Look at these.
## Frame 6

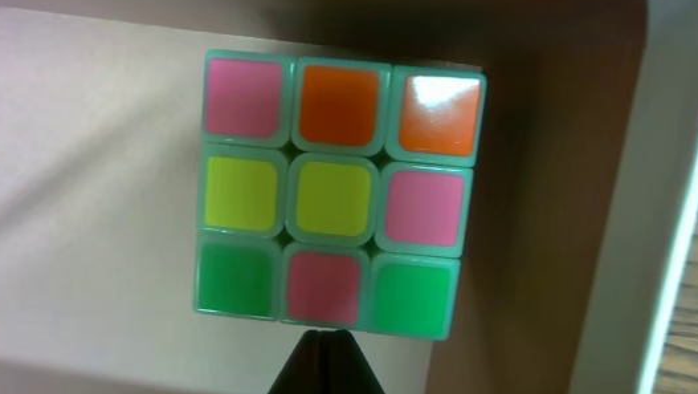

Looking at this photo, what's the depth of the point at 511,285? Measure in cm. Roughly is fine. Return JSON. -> {"result_cm": 10}
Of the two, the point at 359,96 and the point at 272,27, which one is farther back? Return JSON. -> {"result": "point at 272,27"}
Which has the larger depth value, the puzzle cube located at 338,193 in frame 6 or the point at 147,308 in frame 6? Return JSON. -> {"result": "point at 147,308 in frame 6"}
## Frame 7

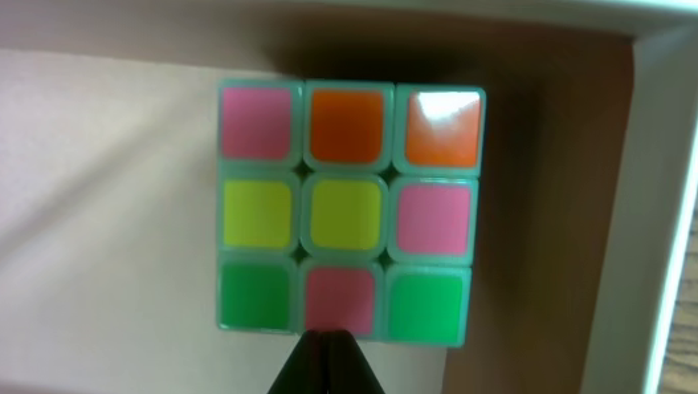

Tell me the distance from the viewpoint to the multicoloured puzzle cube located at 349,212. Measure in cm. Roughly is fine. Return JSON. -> {"result_cm": 9}
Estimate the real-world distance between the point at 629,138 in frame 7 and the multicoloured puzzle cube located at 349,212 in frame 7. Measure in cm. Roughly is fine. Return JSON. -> {"result_cm": 5}
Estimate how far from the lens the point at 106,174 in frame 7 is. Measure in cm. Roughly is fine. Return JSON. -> {"result_cm": 15}
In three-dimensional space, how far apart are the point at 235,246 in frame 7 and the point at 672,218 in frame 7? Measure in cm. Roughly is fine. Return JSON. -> {"result_cm": 8}
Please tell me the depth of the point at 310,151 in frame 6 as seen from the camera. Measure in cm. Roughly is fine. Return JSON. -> {"result_cm": 8}
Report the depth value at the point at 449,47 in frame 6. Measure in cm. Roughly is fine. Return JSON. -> {"result_cm": 12}
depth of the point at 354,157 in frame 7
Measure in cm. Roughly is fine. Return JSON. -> {"result_cm": 9}
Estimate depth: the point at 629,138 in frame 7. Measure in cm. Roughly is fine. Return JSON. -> {"result_cm": 7}
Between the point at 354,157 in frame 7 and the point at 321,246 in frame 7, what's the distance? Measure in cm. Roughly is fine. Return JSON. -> {"result_cm": 2}
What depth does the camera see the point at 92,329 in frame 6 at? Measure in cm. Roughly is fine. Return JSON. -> {"result_cm": 15}
